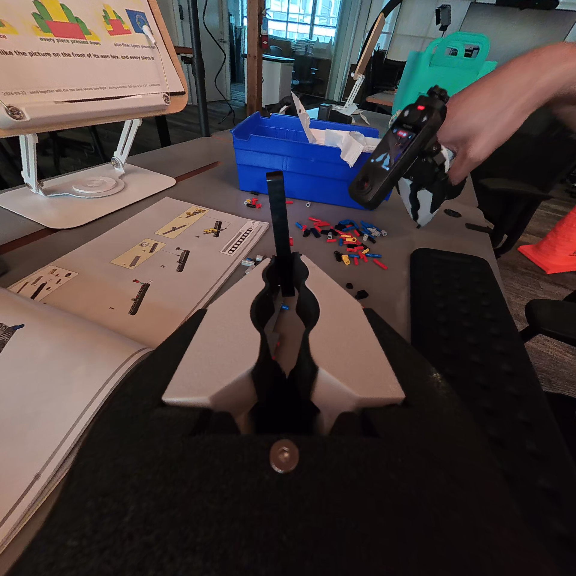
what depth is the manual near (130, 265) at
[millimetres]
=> 292 millimetres.
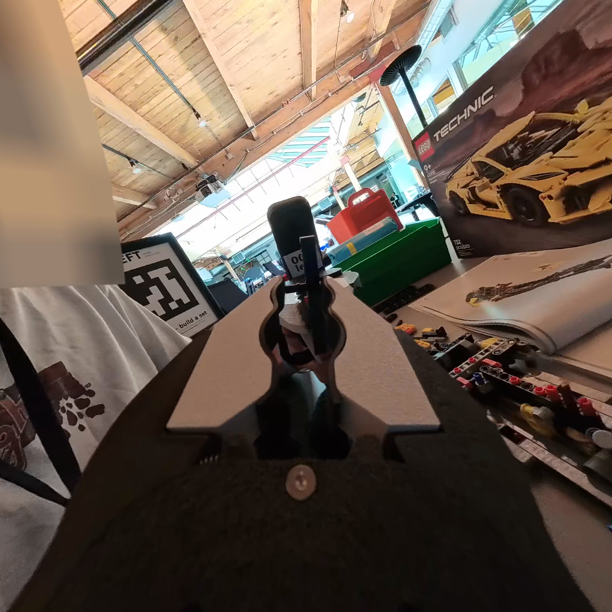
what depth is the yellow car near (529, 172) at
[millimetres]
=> 349 millimetres.
